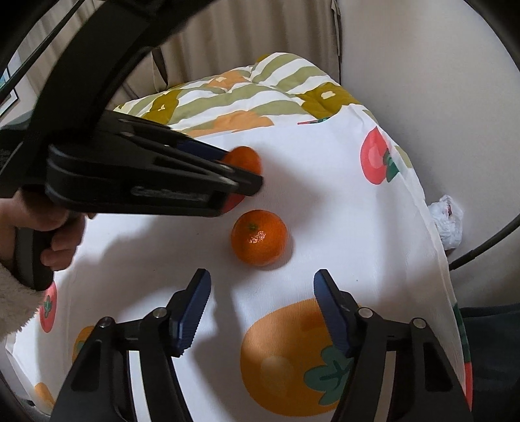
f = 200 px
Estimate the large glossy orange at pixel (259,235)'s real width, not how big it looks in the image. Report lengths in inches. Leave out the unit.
1.4

